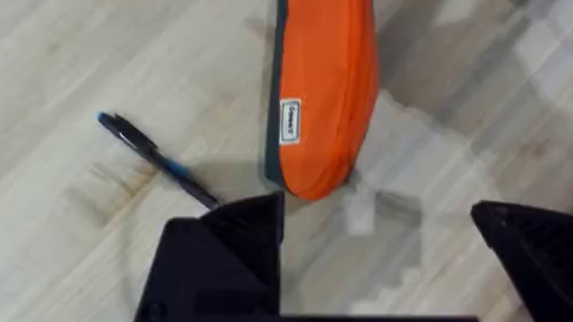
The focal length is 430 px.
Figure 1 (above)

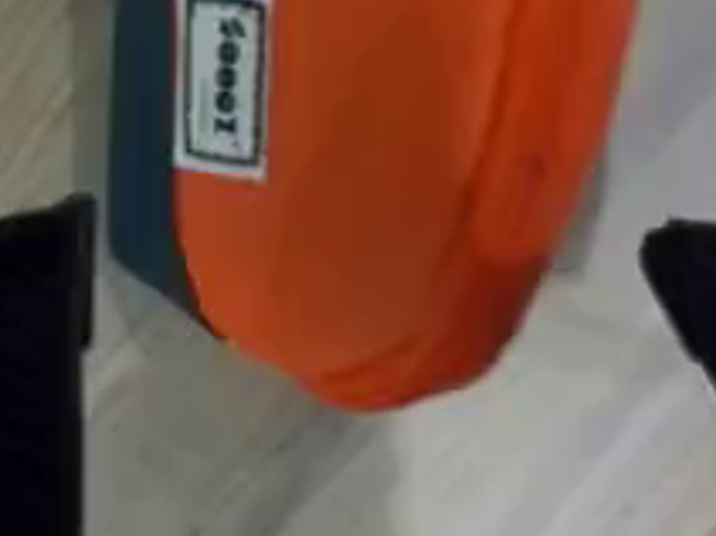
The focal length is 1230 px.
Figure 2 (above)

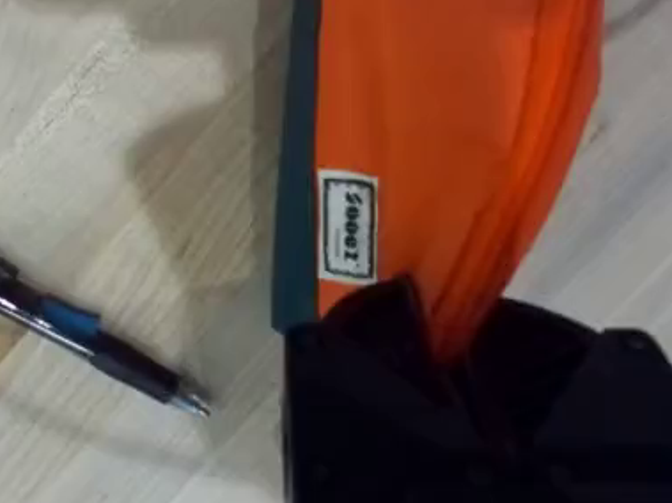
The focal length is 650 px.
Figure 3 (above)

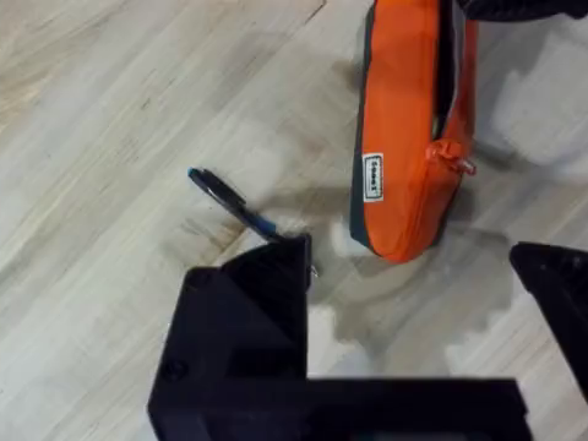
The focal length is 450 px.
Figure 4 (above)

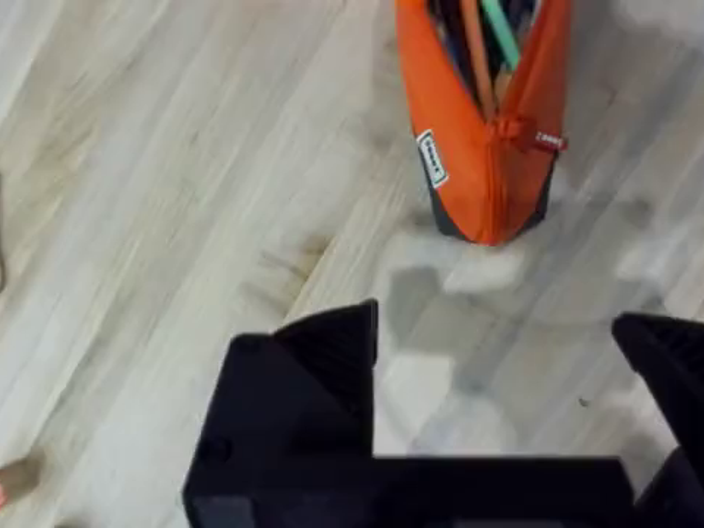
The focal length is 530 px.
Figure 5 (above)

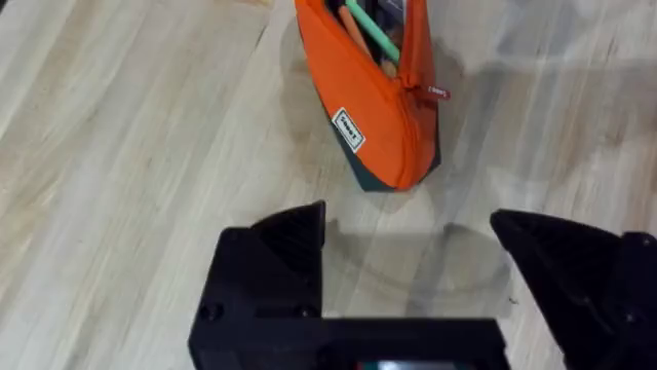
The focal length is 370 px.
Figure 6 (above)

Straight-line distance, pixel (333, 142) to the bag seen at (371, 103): 3 inches.
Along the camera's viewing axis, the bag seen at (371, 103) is 11 inches out.
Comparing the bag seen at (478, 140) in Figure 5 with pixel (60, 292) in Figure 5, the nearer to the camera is the bag seen at (478, 140) in Figure 5.
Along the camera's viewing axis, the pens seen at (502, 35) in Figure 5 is 12 inches out.
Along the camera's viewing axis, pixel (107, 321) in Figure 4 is 16 inches out.
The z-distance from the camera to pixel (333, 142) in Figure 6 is 14 inches.
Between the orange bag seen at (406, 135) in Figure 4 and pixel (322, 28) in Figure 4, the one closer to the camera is the orange bag seen at (406, 135) in Figure 4.
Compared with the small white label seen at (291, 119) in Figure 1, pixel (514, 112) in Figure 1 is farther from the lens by 3 inches.
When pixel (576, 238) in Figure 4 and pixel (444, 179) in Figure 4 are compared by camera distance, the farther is pixel (576, 238) in Figure 4.
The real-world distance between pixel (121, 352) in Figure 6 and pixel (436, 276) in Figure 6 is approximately 12 inches.
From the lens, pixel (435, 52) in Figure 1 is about 16 inches away.
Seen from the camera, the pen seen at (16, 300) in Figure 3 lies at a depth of 9 inches.
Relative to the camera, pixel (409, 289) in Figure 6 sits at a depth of 13 inches.
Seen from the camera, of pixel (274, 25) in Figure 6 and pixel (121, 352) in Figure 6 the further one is pixel (274, 25) in Figure 6.
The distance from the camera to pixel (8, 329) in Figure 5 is 20 inches.
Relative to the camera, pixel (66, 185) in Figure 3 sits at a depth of 9 inches.
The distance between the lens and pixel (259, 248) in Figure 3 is 10 inches.
